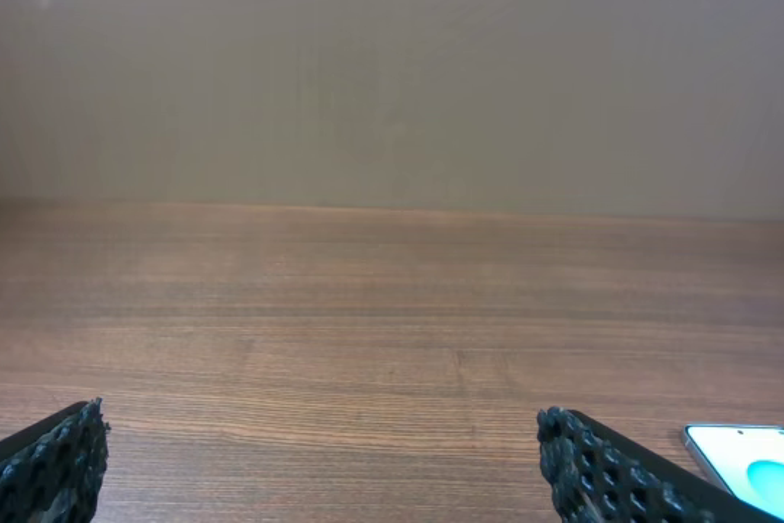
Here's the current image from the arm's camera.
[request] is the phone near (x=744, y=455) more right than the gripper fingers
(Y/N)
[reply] Y
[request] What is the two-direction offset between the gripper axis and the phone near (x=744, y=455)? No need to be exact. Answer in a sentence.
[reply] The sideways and vertical offset from the gripper's axis to the phone near (x=744, y=455) is 25 centimetres right and 16 centimetres down.
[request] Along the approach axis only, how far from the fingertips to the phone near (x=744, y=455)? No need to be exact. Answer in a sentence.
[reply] The approach-axis offset between the TCP and the phone near (x=744, y=455) is 13 centimetres.
